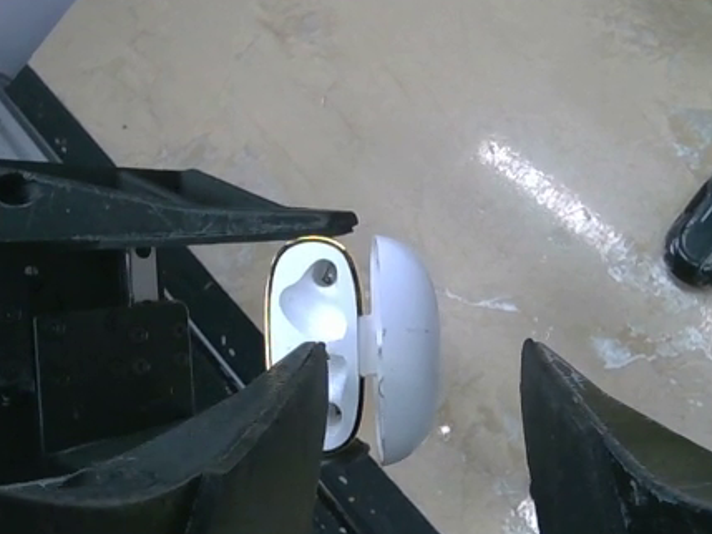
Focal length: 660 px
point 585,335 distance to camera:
0.350m
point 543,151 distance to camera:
0.385m
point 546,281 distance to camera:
0.366m
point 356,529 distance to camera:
0.384m
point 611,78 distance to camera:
0.376m
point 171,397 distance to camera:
0.220m
